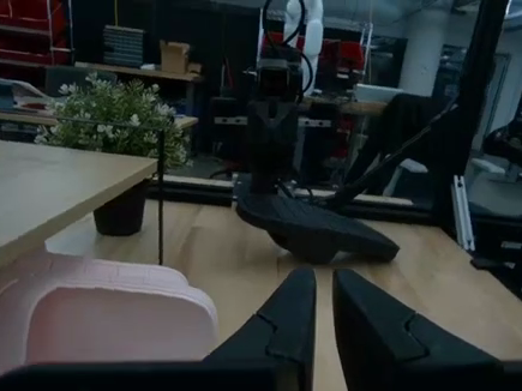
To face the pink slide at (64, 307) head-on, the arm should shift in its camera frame down.
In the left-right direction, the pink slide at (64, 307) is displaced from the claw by 6.8 inches left.
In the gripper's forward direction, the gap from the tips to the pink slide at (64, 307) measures 5.7 inches.
